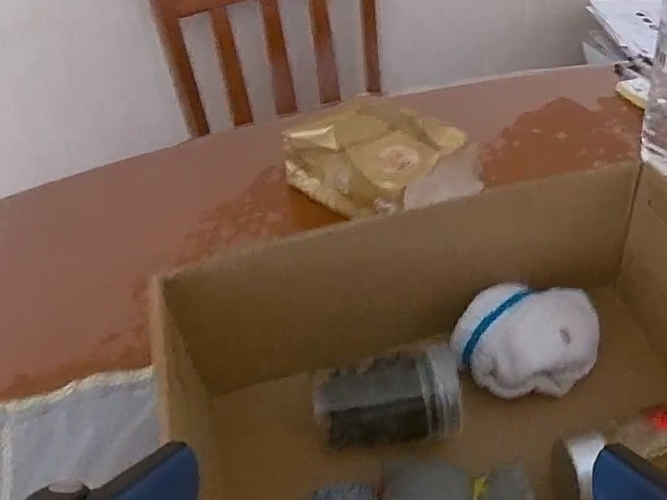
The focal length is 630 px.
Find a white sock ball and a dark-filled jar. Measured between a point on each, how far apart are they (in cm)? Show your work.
White sock ball: pixel (529, 342), depth ≈ 33.3 cm
Dark-filled jar: pixel (387, 401), depth ≈ 31.3 cm
Offset across the image ≈ 8.2 cm
Depth offset = 33.3 - 31.3 = 2.0 cm
Distance = √(offset across the image² + depth offset²) = √(8.2² + 2.0²) = 8.4 cm
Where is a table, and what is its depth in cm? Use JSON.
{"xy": [69, 250], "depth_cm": 47.1}
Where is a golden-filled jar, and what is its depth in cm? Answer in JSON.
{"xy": [664, 430], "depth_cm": 29.3}
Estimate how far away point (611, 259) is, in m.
0.397
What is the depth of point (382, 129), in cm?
45.0
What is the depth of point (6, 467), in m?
0.329
